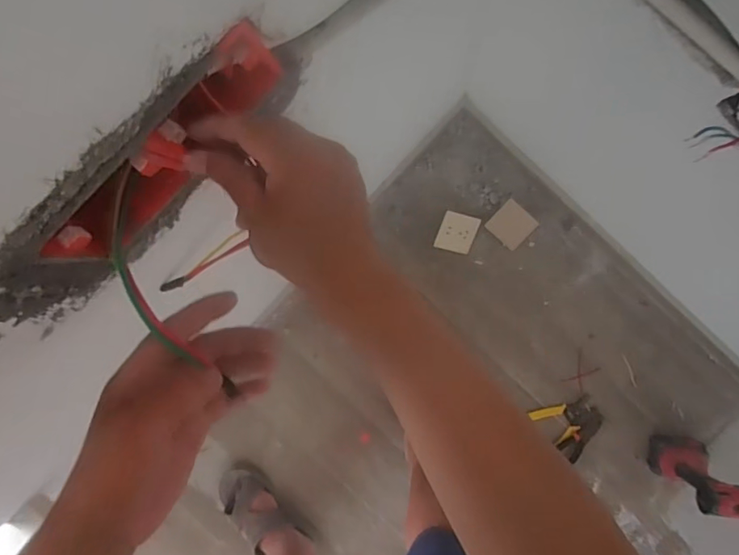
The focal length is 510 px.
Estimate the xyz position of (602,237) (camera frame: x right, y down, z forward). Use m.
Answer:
(0.500, -0.086, 1.029)

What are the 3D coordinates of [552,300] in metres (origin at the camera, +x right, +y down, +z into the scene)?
(0.411, 0.051, 1.096)

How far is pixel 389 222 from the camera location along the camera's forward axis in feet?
3.648

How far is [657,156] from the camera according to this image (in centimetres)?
93.4

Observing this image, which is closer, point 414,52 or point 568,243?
point 414,52

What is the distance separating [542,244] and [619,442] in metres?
0.466

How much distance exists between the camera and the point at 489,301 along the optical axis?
1.117 m

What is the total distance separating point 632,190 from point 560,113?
0.759ft

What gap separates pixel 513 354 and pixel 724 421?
48.6 cm

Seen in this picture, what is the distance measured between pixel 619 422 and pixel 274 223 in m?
1.047

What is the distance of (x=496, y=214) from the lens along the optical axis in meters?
1.069

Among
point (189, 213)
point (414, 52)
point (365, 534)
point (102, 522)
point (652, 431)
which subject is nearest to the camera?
point (102, 522)

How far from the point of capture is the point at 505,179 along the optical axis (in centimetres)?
108.4

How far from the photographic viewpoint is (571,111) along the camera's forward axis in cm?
103.7

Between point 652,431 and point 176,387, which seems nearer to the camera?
point 176,387

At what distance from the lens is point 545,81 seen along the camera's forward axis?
1.053 metres

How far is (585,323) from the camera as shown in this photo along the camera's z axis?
1085 mm

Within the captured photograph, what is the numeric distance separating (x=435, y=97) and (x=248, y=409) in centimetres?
78.3

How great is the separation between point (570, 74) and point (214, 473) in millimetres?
1155

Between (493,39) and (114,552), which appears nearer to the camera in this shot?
(114,552)

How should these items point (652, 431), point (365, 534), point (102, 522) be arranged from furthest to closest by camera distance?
point (365, 534) → point (652, 431) → point (102, 522)

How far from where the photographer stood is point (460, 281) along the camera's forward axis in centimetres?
111.4

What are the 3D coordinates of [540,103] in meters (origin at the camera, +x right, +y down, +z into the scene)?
(0.388, -0.392, 1.087)
